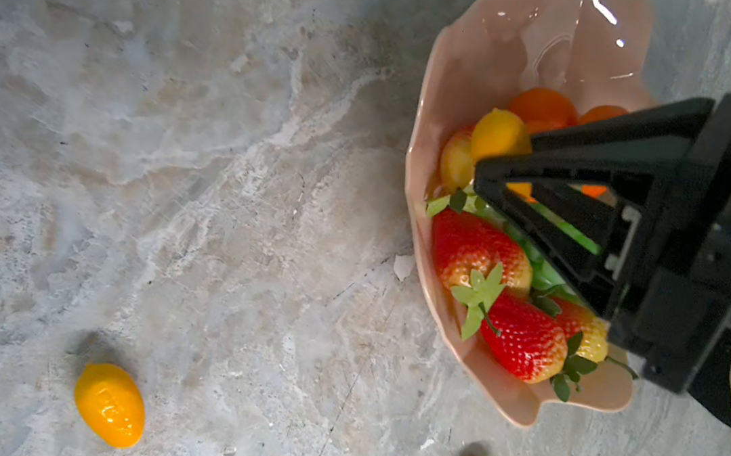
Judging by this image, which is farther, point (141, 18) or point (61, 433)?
point (141, 18)

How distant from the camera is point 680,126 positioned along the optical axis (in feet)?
0.610

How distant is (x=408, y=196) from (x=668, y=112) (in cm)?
10.7

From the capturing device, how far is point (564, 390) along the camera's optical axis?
0.273 m

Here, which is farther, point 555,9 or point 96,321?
point 555,9

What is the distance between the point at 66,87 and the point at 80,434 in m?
0.146

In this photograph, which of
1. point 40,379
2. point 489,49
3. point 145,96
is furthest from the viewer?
point 489,49

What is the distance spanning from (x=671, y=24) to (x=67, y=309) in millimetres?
526

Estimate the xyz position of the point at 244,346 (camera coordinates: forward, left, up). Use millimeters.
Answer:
(233, 65, -59)

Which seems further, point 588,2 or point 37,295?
point 588,2

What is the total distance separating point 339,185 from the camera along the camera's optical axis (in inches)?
10.47

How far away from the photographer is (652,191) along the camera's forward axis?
16.2cm

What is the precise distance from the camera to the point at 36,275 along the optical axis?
18.8 cm

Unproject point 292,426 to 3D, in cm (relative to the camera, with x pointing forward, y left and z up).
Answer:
(24.5, 4.2, -10.5)

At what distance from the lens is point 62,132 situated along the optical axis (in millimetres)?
196

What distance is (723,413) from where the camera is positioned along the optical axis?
1.336ft

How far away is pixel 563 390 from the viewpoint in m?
0.273

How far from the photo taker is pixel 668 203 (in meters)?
0.159

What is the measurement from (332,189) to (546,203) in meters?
0.112

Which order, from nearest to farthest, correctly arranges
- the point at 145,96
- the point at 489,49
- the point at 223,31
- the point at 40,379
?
the point at 40,379, the point at 145,96, the point at 223,31, the point at 489,49

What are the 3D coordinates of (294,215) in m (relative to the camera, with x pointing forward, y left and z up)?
(0.251, 0.040, 0.005)

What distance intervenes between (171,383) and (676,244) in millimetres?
218

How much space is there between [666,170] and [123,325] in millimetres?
227
